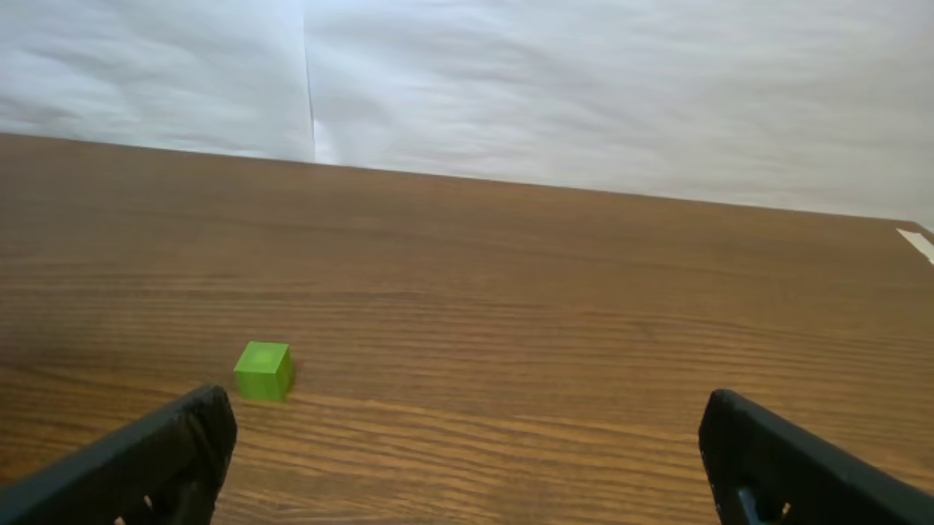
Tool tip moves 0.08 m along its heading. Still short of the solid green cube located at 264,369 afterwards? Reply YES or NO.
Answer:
YES.
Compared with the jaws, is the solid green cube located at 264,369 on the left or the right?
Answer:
Left.
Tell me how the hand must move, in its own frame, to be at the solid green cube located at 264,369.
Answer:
Left by 0.128 m, down by 0.123 m, forward by 0.155 m.
